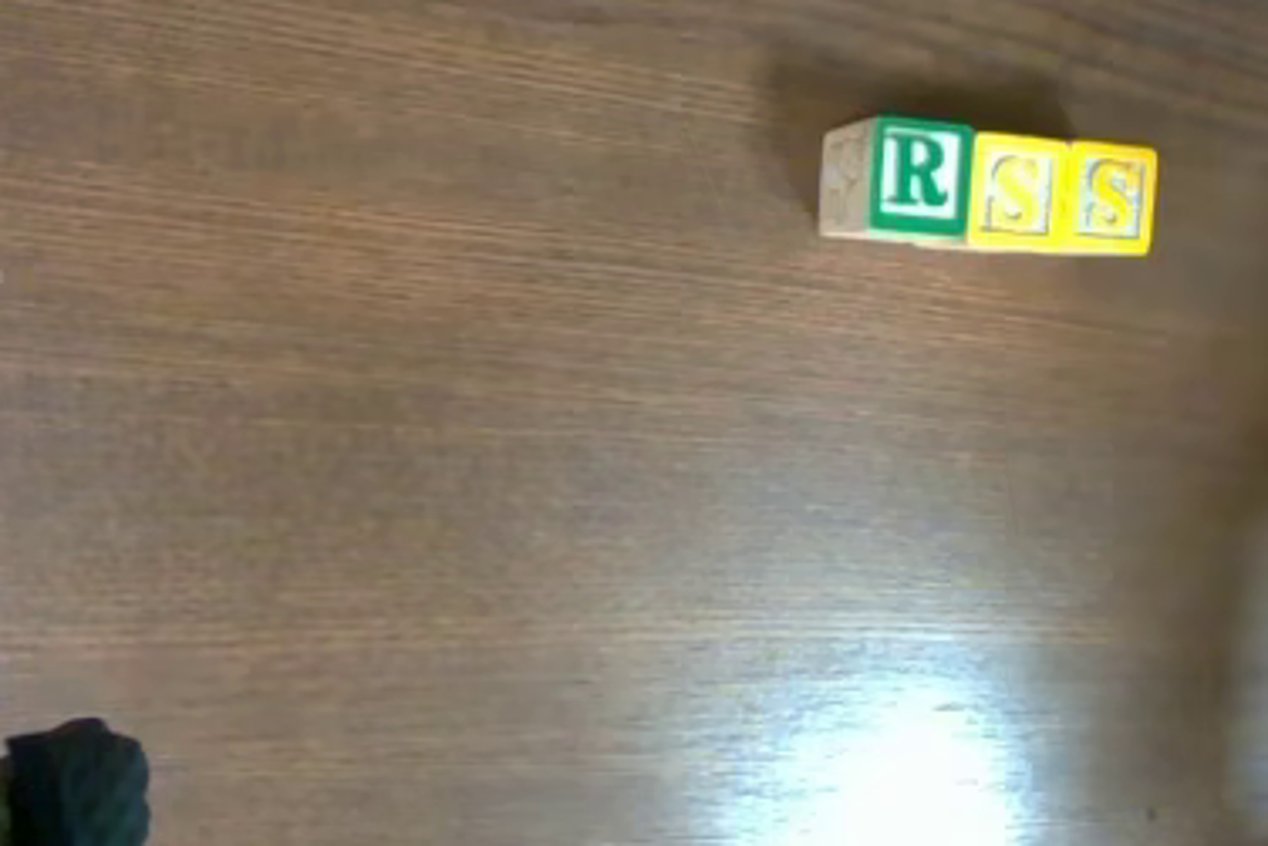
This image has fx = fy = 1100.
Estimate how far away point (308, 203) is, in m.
0.272
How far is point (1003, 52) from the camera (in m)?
0.328
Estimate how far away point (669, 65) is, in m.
0.296
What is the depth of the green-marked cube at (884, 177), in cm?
29.6
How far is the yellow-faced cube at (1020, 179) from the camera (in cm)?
29.3
